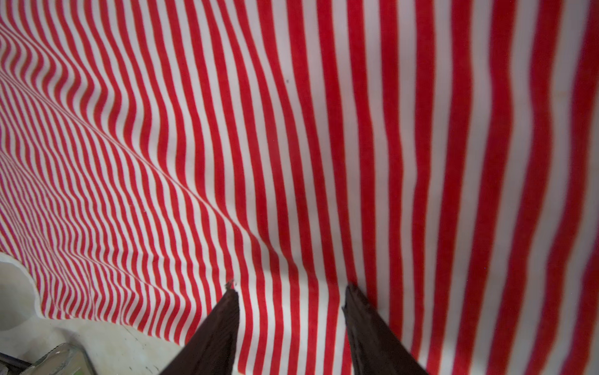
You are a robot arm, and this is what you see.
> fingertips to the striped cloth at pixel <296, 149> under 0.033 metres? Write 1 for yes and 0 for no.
0
